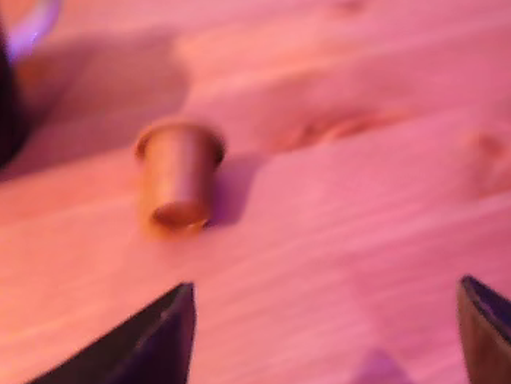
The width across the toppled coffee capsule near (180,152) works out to 2.3 centimetres.
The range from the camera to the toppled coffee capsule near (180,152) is 22.2 centimetres.
